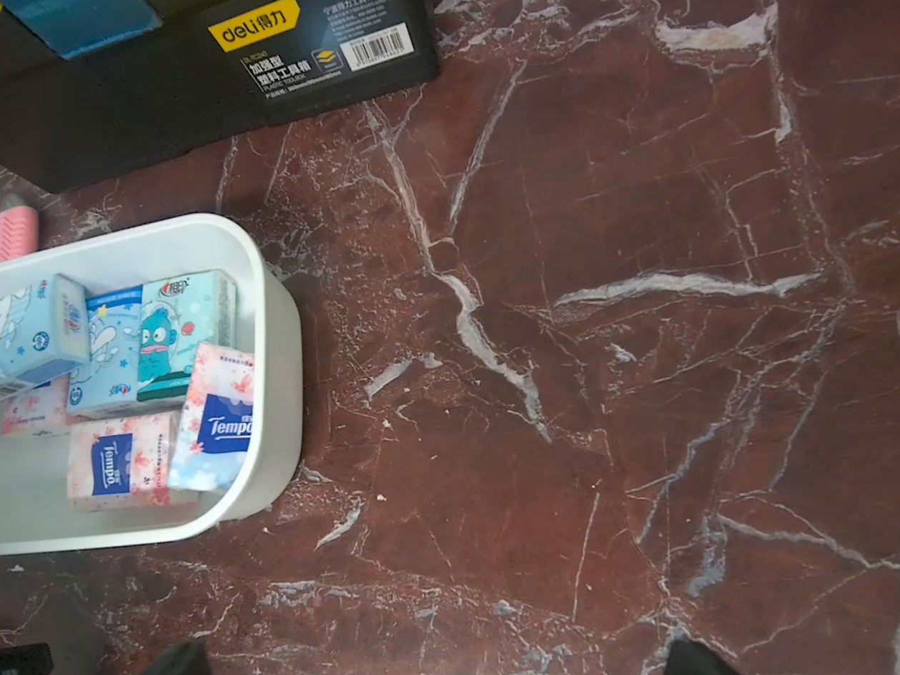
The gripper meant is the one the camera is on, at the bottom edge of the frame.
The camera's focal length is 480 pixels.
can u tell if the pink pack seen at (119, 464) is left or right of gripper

left

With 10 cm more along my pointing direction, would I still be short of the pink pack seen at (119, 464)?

yep

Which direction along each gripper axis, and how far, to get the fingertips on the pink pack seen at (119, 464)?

18.9 cm to the left, 7.6 cm down and 17.4 cm forward

